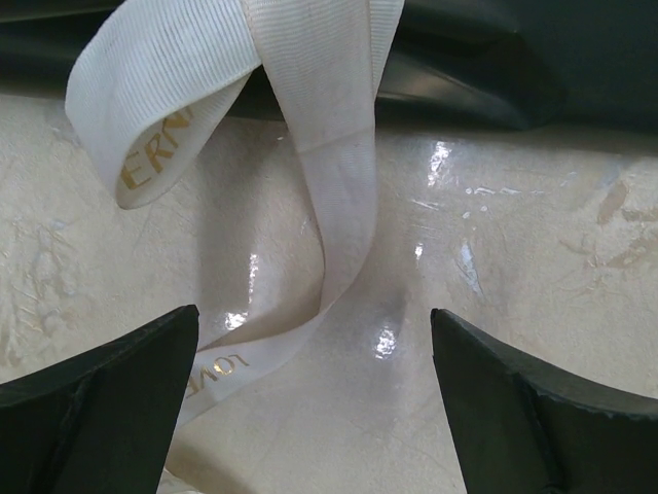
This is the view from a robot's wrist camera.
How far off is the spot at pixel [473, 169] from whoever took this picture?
163 mm.
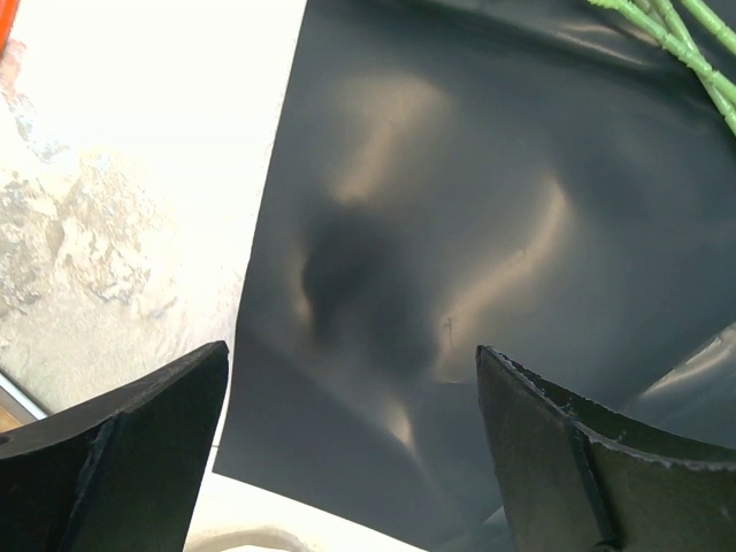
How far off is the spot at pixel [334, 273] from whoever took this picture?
221 mm.
